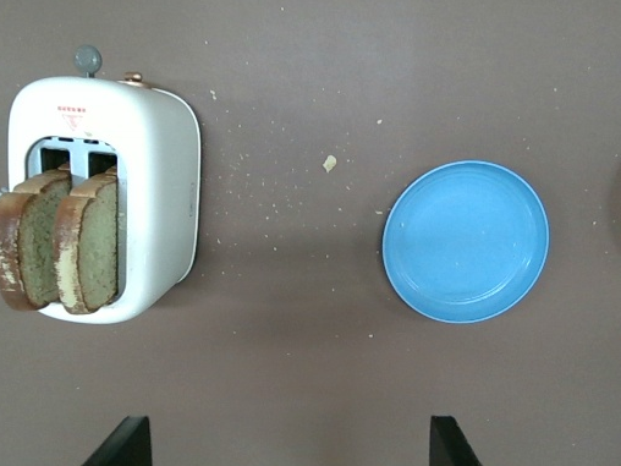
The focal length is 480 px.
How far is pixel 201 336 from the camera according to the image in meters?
0.616

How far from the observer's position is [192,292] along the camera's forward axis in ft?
1.982

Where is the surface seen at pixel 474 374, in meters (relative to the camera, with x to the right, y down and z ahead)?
(0.218, 0.188, 0.616)

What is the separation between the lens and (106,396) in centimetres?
63.7

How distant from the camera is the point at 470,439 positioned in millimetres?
635

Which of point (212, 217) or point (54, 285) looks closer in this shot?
point (54, 285)

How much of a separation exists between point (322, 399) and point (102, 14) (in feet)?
1.766

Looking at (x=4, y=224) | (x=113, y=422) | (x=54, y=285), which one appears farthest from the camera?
(x=113, y=422)

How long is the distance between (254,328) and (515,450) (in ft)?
1.308

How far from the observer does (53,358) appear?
0.628 metres

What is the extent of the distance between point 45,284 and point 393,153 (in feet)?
1.260

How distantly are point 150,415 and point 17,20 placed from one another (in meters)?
0.510

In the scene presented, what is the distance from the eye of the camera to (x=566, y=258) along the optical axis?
1.907 feet

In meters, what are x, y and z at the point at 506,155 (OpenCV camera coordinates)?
(0.233, -0.092, 0.559)

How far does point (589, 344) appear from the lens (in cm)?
60.2

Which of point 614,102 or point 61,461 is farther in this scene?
point 61,461

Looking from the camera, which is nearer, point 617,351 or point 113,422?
point 617,351

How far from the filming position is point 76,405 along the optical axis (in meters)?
0.641

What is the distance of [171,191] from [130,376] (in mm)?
300

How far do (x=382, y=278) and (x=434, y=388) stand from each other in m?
0.171

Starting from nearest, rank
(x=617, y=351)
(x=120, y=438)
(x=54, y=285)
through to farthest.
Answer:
1. (x=120, y=438)
2. (x=54, y=285)
3. (x=617, y=351)

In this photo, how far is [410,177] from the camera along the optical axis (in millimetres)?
567

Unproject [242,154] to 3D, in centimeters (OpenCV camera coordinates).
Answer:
(-8.0, -9.3, 56.7)
